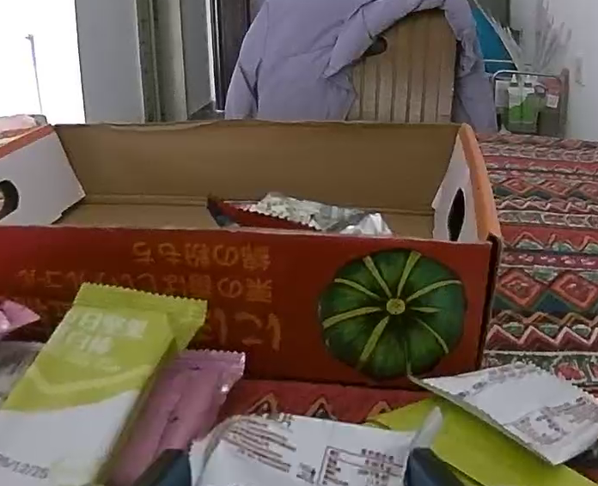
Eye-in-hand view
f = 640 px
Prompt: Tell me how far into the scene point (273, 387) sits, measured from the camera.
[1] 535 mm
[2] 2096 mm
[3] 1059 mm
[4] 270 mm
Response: 4

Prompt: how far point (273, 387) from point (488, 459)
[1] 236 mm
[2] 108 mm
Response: 2

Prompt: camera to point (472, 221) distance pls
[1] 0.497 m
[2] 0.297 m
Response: 2

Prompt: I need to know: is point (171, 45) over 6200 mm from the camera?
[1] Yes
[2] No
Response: 2

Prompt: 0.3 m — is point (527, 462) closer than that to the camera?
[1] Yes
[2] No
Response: 1

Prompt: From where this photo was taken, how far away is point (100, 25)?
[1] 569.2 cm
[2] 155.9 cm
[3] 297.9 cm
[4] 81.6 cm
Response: 3

